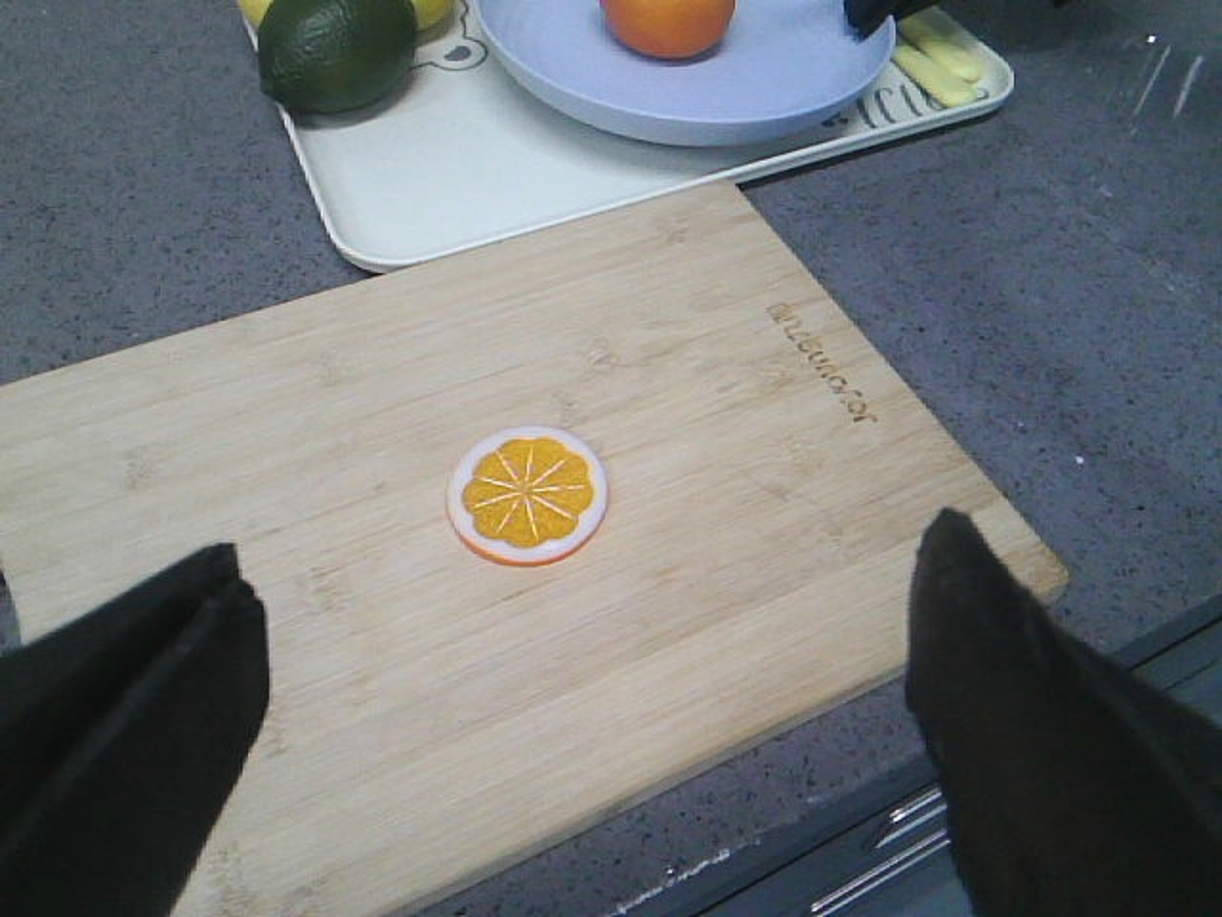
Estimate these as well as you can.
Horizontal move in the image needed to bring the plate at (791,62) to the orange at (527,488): left.
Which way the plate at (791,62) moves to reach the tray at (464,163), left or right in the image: left.
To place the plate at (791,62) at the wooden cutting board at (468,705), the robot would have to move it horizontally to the left in the image.
